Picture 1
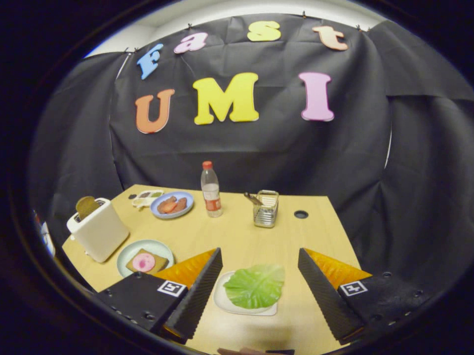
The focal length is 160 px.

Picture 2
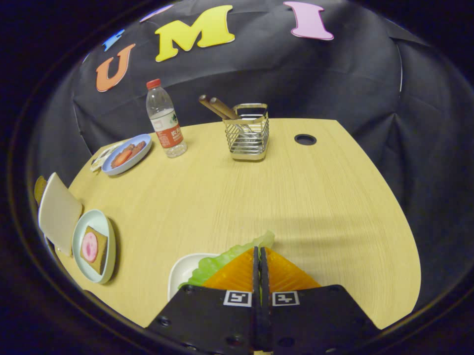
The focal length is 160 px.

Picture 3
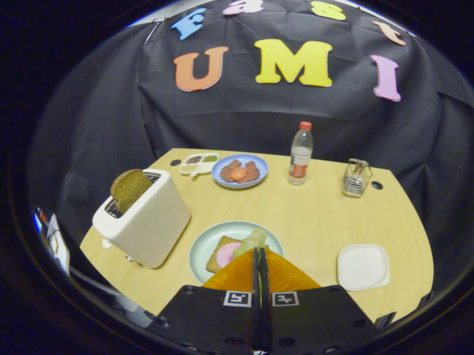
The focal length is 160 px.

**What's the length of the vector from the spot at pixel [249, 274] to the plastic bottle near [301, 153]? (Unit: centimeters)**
42.2 cm

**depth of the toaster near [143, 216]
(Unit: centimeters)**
25.6 cm

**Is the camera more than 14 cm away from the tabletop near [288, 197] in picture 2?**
yes

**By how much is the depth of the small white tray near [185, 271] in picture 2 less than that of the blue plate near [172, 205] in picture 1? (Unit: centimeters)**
48.7 cm

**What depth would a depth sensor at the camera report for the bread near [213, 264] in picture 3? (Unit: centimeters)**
26.3 cm

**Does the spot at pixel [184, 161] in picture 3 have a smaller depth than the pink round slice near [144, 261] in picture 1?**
no

